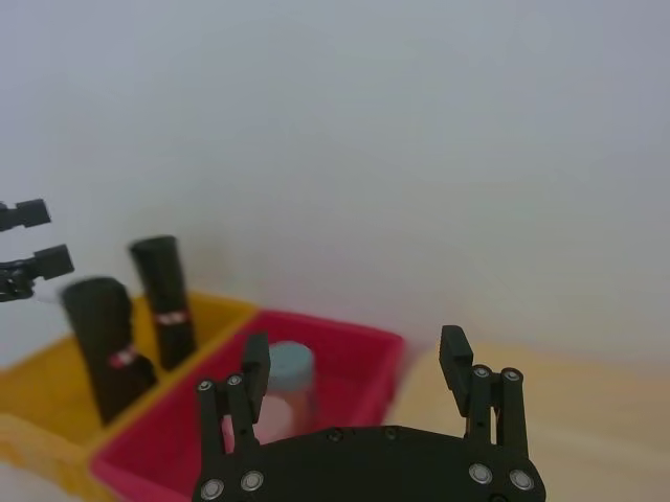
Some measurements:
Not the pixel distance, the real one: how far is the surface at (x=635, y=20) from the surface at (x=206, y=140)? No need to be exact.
367 millimetres
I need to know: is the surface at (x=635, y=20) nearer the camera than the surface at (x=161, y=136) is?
Yes
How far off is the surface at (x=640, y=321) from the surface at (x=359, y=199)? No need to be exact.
257 millimetres
